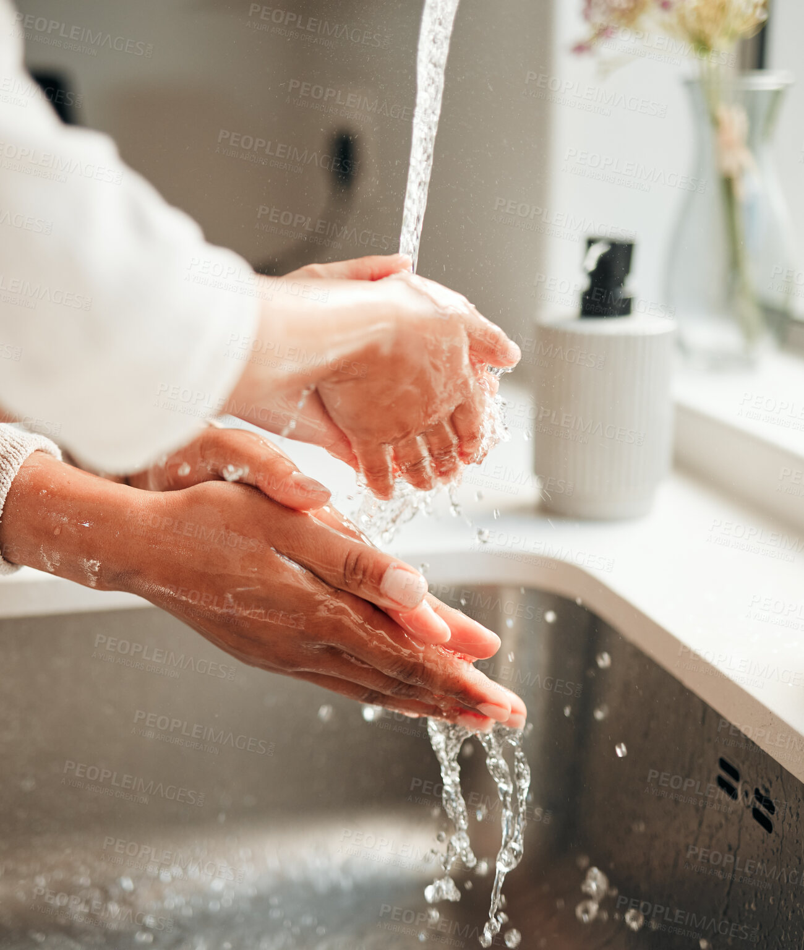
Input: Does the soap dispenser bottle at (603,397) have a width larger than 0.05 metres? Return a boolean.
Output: true
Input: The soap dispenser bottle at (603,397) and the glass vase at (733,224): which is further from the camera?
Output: the glass vase
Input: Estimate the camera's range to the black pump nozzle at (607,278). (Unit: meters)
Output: 0.867 metres
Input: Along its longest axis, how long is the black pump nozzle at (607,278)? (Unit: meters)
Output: 0.045 metres
